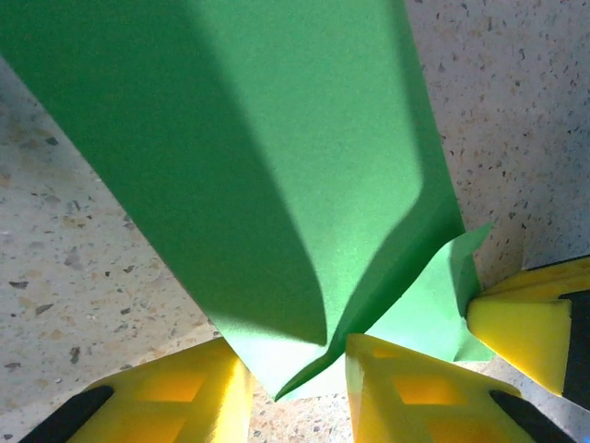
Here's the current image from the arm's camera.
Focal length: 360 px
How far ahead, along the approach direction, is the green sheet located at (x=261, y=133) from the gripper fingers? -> 25 millimeters
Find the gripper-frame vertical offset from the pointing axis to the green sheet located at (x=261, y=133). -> up: 51 millimeters
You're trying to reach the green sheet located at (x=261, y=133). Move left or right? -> left
